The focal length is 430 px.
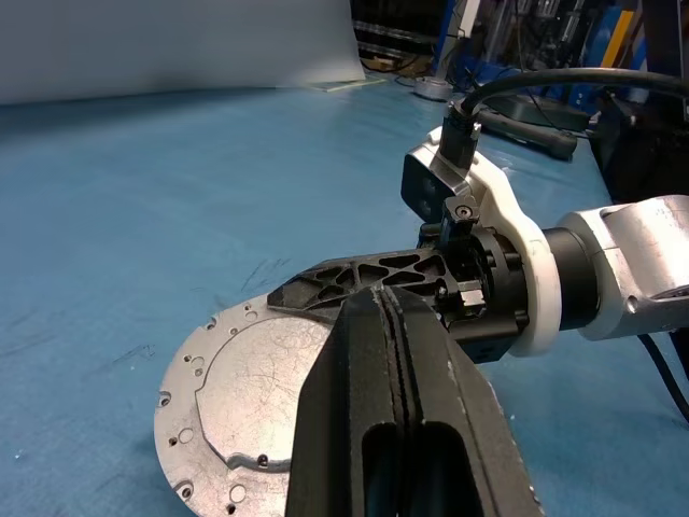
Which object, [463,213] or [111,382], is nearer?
[463,213]

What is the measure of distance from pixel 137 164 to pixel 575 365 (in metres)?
0.399

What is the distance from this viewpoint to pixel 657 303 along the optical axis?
164 mm

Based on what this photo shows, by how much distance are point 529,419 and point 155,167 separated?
37.1cm

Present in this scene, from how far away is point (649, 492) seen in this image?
19.7 cm

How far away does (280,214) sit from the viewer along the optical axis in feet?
1.198

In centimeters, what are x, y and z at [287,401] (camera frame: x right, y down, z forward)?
(-1.7, 4.2, 13.2)

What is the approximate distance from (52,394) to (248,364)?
0.106 meters

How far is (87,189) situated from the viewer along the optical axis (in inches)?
13.48

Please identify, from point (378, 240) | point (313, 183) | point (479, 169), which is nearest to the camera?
point (479, 169)

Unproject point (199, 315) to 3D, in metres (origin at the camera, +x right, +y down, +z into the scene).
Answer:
(-0.082, 0.028, 0.241)

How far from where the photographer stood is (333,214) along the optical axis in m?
0.385

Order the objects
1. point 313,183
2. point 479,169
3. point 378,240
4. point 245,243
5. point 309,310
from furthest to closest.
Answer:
point 313,183 → point 378,240 → point 245,243 → point 479,169 → point 309,310

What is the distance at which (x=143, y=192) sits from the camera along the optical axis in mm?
354

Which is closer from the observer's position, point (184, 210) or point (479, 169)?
point (479, 169)

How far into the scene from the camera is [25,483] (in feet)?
0.499

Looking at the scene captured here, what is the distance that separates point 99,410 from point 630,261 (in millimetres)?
229

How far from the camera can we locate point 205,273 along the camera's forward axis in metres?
0.275

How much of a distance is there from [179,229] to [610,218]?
0.892ft

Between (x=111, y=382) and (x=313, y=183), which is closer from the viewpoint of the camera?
(x=111, y=382)

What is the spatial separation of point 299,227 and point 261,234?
0.115 feet

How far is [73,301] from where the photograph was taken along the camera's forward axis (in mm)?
233

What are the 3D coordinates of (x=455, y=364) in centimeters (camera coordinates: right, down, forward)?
(1.8, 1.6, 7.0)
